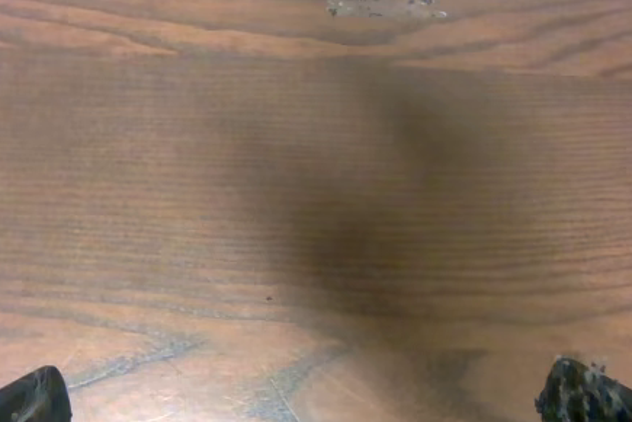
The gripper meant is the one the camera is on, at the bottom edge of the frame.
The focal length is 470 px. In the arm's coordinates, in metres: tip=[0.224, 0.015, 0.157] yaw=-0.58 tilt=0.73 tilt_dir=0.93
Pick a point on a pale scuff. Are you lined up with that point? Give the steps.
Pale scuff: at (385, 6)
Where the gripper would land, going straight down: (280, 399)
Error right in the image: about 0.066 m
Error up in the image: about 0.254 m
Image right, in the arm's axes = (cos(yaw), sin(yaw)) = (cos(-0.58), sin(-0.58)) = (0.836, -0.548)
Image up, in the arm's axes = (-sin(yaw), cos(yaw)) = (0.548, 0.836)
Move = error right * image right + error up * image up = 0.066 * (0.836, -0.548) + 0.254 * (0.548, 0.836) = (0.194, 0.176) m
Target = tip + move = (0.224, 0.015) + (0.194, 0.176) = (0.418, 0.191) m
Distance to move = sqrt(0.194^2 + 0.176^2) = 0.262 m
Lined up (within 0.02 m)? 0.262 >= 0.02, so no
